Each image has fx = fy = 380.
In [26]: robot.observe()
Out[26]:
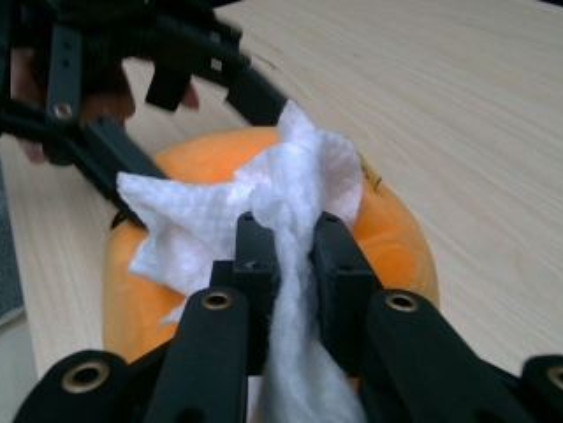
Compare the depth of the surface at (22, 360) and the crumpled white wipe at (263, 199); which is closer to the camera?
The crumpled white wipe at (263, 199)

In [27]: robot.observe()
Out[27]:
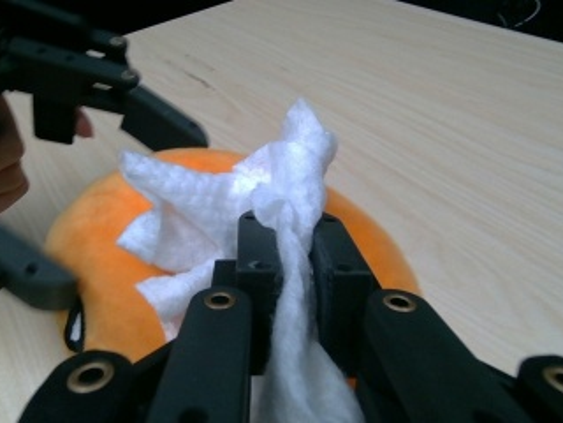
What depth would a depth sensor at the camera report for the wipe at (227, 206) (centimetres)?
10.9 cm

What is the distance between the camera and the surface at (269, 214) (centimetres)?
9.6 cm

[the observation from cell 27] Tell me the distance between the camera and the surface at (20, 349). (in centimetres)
19.0 cm

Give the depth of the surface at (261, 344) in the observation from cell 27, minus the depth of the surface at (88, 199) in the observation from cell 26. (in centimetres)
-18.3 cm

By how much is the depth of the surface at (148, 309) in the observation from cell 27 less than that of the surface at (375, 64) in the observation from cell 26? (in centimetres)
28.4 cm

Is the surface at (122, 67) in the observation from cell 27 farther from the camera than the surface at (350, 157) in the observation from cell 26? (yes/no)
Yes

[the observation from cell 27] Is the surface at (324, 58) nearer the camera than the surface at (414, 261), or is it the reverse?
The surface at (414, 261)

